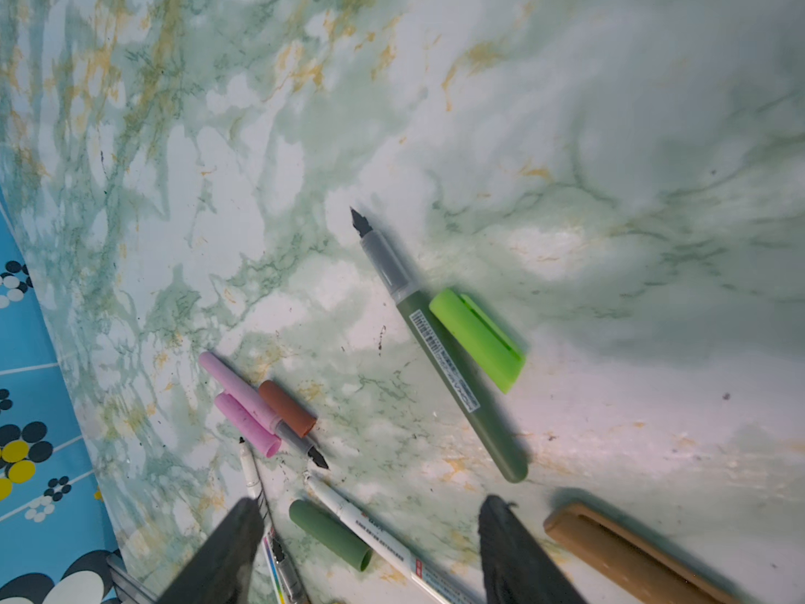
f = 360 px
[request] If the dark green cap at (x=329, y=534) tows the light green cap at (x=479, y=340) behind it, which way is the pair heading in the image, right or left?
A. right B. left
[reply] B
[request] To push the light green cap at (x=479, y=340) away from the tan cap at (x=647, y=569), should I put my hand on the left or right side of the light green cap at (x=479, y=340), as seen from the camera?
A. right B. left
[reply] A
[request] Suppose the dark green cap at (x=329, y=534) stays put and the tan cap at (x=647, y=569) gets nudged away from it. Seen from the camera, does the tan cap at (x=647, y=569) slide left or right?
A. right B. left
[reply] A
